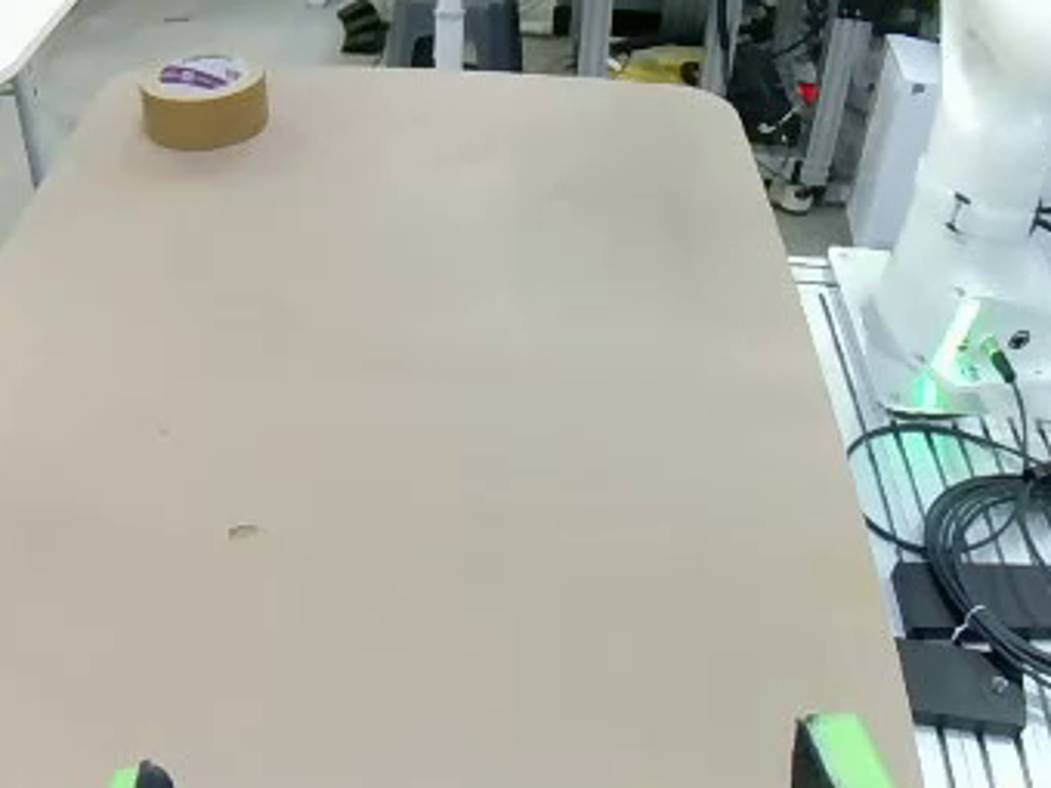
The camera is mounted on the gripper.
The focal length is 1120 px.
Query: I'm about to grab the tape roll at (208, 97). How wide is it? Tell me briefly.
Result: Edge to edge, the tape roll at (208, 97) spans 4.2in.
